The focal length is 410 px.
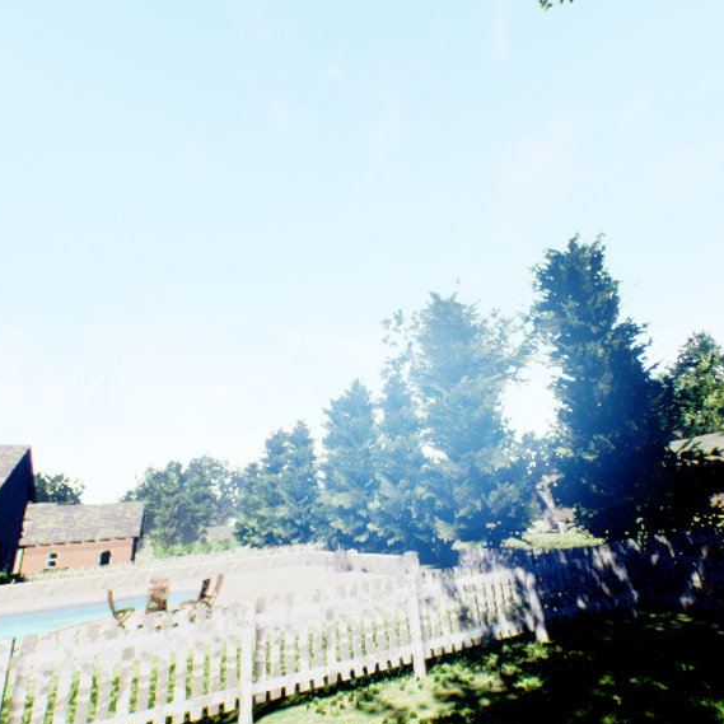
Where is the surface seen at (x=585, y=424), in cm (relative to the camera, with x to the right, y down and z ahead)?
(808, 228, 1449)

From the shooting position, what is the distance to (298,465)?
3833 centimetres

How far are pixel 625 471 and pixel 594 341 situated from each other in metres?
4.58

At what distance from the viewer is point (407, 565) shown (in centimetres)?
1690

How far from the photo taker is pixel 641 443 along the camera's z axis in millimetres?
11717

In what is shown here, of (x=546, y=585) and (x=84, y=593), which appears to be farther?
(x=84, y=593)

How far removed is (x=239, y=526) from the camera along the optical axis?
56.1 metres

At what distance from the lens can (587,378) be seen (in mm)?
14108

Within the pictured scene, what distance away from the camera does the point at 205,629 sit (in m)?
5.45

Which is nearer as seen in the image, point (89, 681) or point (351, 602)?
point (89, 681)

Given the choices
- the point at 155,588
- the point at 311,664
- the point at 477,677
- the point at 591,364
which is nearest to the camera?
the point at 477,677

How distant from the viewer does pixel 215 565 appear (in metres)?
26.9

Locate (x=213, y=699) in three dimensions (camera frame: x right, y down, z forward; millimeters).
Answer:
(-1900, 4330, 5208)

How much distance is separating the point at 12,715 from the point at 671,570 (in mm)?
11224

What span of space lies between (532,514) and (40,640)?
17341mm

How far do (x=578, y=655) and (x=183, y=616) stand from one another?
20.1 feet

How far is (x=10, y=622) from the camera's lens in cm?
1866

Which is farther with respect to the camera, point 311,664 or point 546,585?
point 546,585

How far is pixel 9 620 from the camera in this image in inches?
736

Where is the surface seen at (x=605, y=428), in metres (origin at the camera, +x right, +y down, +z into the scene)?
(8.31, 2.29, 13.72)

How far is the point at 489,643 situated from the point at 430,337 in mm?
15136

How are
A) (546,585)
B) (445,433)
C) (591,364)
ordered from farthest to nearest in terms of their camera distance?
(445,433), (591,364), (546,585)

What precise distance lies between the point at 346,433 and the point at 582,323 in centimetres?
1786
